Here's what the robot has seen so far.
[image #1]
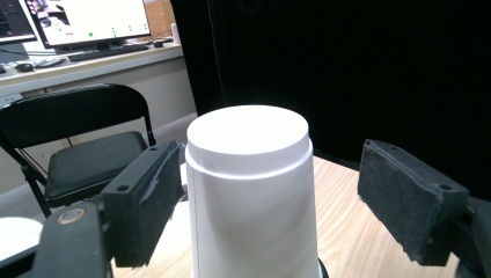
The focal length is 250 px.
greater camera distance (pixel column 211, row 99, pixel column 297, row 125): pixel column 211, row 99
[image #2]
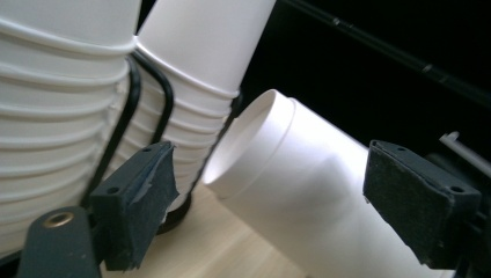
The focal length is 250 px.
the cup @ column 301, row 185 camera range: 11 centimeters
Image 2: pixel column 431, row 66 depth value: 95 centimeters
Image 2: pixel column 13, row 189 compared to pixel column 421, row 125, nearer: pixel column 13, row 189
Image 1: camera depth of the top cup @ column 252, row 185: 10 centimeters
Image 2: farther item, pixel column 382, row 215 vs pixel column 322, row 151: pixel column 322, row 151
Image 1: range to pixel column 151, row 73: 157 centimeters
